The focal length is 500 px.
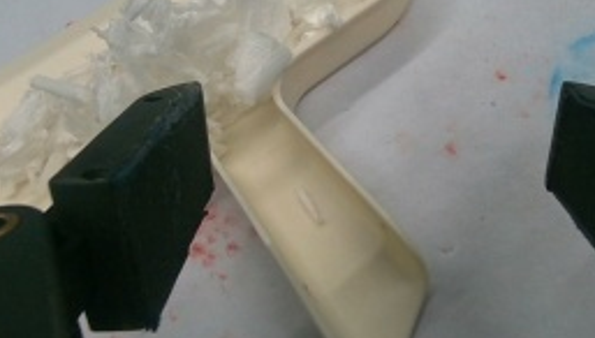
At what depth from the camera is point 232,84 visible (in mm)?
145

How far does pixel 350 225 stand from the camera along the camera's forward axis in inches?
5.35

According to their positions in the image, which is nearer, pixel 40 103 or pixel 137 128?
pixel 137 128

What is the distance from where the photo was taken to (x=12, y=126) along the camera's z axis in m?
0.160

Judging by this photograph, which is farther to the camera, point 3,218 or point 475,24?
point 475,24

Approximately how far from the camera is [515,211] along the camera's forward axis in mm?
124

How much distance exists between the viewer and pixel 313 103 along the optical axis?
160 mm

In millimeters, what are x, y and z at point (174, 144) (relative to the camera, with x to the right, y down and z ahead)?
(-21, -4, 89)

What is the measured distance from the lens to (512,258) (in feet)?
0.391

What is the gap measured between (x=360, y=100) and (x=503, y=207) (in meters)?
0.055

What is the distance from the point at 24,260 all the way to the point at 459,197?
3.96 inches

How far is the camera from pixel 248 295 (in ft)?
0.445

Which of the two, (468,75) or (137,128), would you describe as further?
(468,75)

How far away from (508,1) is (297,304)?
0.117m

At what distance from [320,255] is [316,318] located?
17 mm

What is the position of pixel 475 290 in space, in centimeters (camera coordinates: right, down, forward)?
(4.3, 2.9, 11.8)

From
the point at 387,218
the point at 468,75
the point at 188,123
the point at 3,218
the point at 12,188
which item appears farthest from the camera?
the point at 12,188

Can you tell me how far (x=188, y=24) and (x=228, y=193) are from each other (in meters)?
0.049

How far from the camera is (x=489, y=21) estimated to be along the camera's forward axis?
6.09 inches

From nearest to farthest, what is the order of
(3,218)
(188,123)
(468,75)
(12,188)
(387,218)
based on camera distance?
(3,218)
(188,123)
(387,218)
(468,75)
(12,188)

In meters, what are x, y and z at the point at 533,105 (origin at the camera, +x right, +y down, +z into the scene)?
(0.068, -0.018, 0.137)

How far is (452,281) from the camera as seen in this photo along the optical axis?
121 millimetres

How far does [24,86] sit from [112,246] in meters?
0.157
